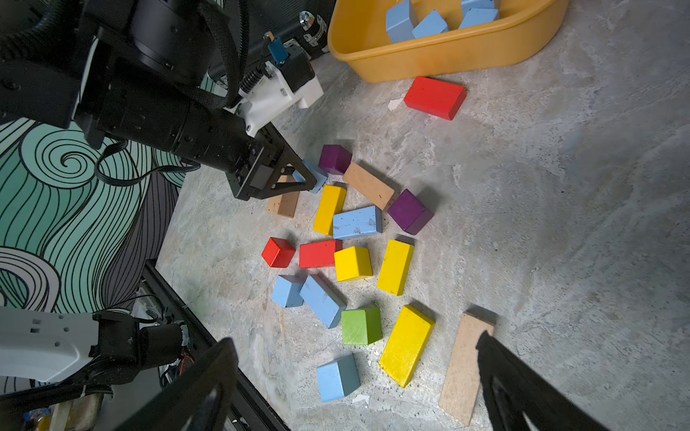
**Question:** Distance from the end of the fingers to the bar, please. [centimetres]
**Answer:** 19.1

**Question:** How far is the cube from the end effector fingertips? [centimetres]
**Answer:** 22.4

